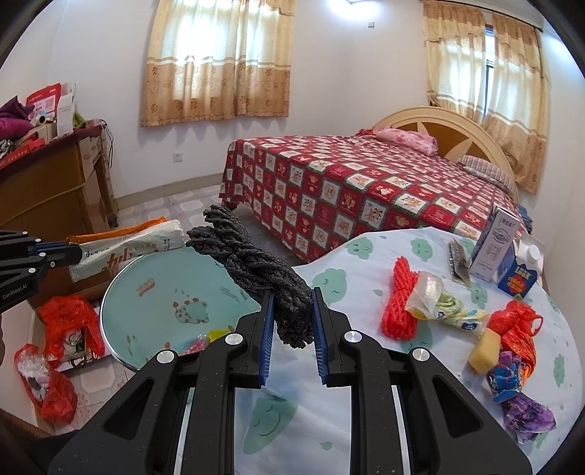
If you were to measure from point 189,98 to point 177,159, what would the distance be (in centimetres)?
59.0

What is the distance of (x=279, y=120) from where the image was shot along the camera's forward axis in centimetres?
228.8

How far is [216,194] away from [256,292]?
6.659 feet

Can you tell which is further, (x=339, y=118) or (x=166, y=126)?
(x=339, y=118)

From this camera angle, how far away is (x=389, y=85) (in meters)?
2.093

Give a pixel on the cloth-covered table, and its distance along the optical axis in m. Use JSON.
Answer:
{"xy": [426, 390], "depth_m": 0.044}

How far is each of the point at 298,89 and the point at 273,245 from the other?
6.464 feet

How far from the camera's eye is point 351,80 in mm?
2444

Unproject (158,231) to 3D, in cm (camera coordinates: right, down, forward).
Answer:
(-15.4, -1.0, 23.4)

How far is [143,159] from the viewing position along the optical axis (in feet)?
5.308

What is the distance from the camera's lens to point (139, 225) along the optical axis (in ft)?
0.720

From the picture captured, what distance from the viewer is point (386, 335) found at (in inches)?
8.08

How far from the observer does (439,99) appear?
5.619 ft

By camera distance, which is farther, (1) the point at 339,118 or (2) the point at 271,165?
(1) the point at 339,118

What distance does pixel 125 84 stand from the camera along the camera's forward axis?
1144 millimetres

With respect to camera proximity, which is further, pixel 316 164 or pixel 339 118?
pixel 339 118

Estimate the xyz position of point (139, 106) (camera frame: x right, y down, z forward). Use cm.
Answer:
(-126.4, -112.4, 134.5)

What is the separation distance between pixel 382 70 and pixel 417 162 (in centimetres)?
180.5
